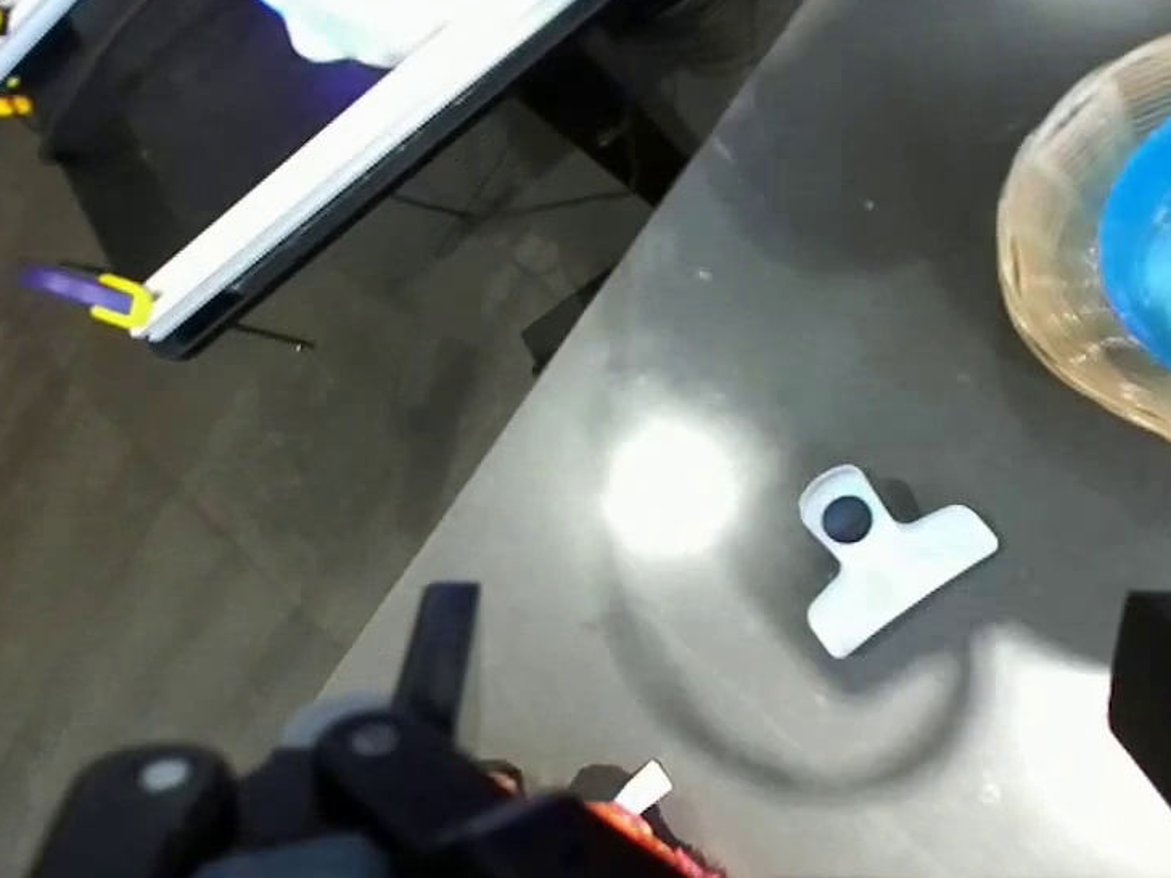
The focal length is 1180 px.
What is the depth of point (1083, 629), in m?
0.511
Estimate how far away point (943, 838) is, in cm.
53.1
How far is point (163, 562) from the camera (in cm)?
186.3
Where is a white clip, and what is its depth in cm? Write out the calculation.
Pixel: (890, 562)
Opposite edges: (824, 471), (919, 604)
Span in the image = √((919 − 824)² + (604 − 471)²) = 163 px
Physical span ≈ 7.3 cm
Distance from the camera = focal length × physical span ÷ span in the image = 1180 × 7.3 ÷ 163 = 52.8 cm
